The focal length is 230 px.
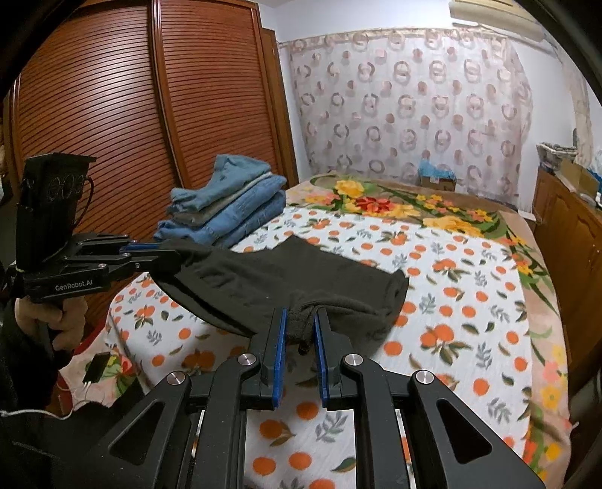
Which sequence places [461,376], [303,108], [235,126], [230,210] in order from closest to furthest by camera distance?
1. [461,376]
2. [230,210]
3. [235,126]
4. [303,108]

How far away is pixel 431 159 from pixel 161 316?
2076 millimetres

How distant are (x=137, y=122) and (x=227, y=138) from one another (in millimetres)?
462

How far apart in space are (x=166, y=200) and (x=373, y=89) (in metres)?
1.814

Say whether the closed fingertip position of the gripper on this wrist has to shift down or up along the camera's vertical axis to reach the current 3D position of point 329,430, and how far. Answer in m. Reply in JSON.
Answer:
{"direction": "down", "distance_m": 0.114}

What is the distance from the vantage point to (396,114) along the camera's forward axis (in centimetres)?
157.5

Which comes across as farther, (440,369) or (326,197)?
(326,197)

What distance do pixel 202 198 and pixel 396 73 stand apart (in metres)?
1.962

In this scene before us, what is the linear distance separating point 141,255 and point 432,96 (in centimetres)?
210.0

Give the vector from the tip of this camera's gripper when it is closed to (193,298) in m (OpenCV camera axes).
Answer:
(-0.083, -0.005, 0.037)

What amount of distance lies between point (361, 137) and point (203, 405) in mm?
2210

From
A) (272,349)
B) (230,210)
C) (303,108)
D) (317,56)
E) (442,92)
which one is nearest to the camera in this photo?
(272,349)

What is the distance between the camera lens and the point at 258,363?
7.6cm

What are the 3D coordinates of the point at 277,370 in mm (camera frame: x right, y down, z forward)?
(-8, 39, 75)

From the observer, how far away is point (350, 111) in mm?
1771

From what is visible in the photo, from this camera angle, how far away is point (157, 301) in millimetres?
340

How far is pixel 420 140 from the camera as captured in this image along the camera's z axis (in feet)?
5.230

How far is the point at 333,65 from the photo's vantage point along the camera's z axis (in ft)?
5.125

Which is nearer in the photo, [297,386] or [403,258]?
[297,386]

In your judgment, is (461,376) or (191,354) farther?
(191,354)

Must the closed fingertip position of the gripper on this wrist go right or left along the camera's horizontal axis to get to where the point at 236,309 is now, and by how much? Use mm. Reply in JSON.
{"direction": "left", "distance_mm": 48}

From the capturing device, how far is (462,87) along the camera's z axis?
3.673 feet

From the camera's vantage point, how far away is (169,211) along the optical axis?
431 mm

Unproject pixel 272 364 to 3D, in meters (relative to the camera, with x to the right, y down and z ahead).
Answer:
(-0.010, 0.038, 0.078)

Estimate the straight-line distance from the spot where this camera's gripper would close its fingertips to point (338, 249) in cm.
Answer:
27.1

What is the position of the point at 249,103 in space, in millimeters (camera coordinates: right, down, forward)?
(-274, -831, 1045)

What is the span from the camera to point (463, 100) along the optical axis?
3.880 feet
